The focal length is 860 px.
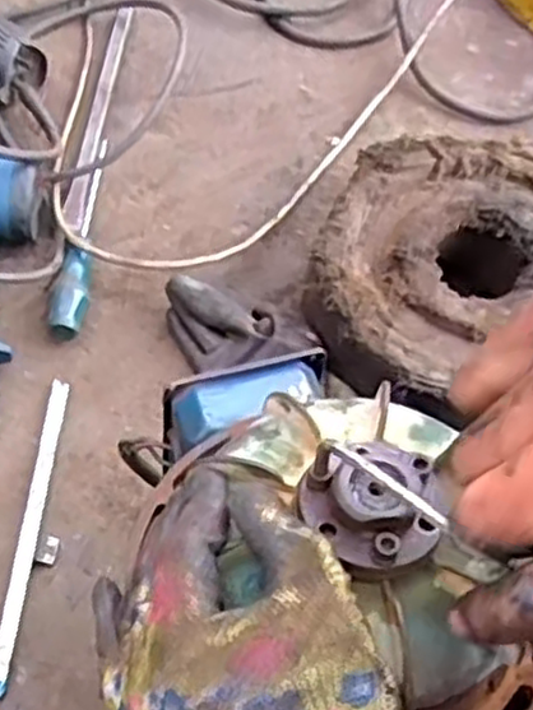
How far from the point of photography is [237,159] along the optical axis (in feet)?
2.764

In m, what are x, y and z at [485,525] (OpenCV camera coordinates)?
(0.067, 0.054, 0.272)

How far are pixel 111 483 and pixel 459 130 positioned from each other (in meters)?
0.496

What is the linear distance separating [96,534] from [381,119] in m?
0.486

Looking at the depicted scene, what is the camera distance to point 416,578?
338 millimetres

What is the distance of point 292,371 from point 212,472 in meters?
0.153

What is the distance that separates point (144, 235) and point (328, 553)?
1.718 feet

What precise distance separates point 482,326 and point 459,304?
0.024m

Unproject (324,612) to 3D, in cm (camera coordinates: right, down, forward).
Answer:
(2.1, 9.0, 29.5)

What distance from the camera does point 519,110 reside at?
92.4 cm

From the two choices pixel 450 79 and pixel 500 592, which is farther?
pixel 450 79

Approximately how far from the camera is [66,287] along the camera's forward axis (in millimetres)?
702

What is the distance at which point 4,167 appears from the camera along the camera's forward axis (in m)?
0.703

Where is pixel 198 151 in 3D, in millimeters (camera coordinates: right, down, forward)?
(-66, -181, 837)

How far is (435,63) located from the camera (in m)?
0.928

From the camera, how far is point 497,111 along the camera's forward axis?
916mm

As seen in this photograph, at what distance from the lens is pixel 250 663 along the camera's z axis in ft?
0.941

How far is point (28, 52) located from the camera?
81.0 centimetres

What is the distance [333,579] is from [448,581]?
0.058 metres
